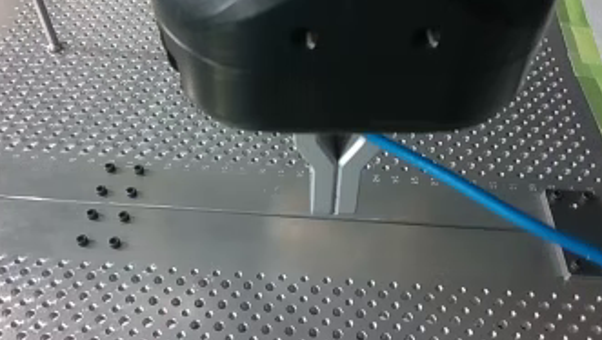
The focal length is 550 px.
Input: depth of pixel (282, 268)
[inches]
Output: 19.8 inches
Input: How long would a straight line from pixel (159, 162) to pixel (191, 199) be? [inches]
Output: 2.5 inches
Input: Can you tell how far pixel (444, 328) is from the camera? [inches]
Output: 18.5 inches
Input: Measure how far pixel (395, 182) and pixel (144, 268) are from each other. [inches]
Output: 10.3 inches
